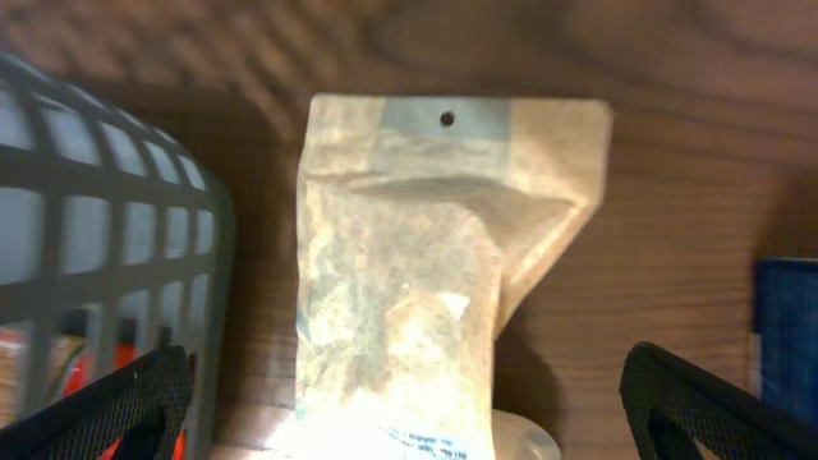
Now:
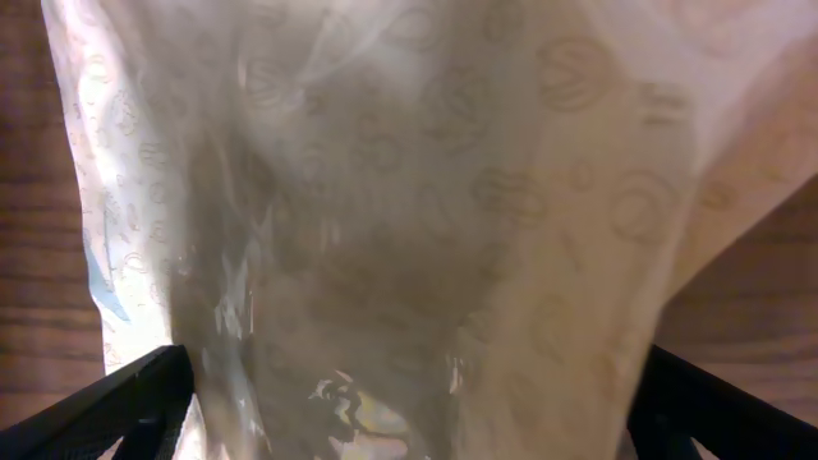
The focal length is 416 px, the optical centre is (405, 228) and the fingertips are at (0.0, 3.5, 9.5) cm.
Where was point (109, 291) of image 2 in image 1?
[305, 324]
